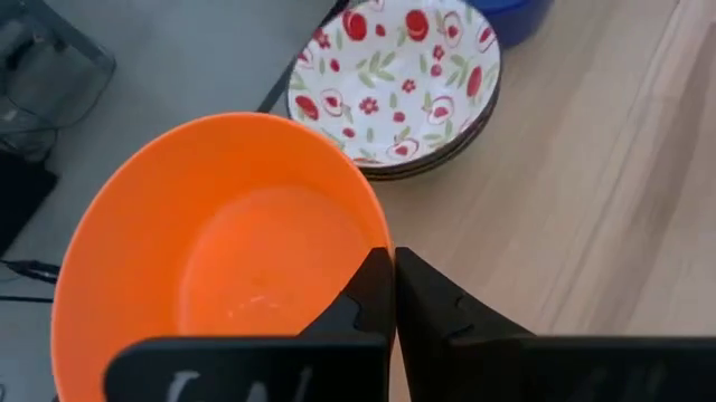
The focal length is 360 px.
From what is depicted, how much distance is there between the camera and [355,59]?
0.787ft

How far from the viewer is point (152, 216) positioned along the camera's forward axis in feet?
0.472

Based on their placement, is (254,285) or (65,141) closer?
(254,285)

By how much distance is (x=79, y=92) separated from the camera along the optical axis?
209.2 centimetres

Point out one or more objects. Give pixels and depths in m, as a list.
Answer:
- orange bowl [213, 251]: 0.155 m

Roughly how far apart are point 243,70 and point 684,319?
1932mm

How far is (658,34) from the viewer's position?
0.235 meters

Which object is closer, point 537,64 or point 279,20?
point 537,64

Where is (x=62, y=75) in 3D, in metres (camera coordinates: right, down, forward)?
(-1.645, -0.716, 1.973)

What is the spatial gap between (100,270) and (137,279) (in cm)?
1.4

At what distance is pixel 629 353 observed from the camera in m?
0.034

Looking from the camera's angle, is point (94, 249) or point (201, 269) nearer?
point (94, 249)

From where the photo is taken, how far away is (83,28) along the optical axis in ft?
7.626

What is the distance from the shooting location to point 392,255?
9.9 centimetres

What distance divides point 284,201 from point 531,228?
146mm

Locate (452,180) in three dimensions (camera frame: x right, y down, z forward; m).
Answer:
(0.060, -0.016, 0.236)

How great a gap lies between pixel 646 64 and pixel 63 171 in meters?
2.400

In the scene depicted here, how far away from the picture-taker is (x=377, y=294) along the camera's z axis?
0.245 ft
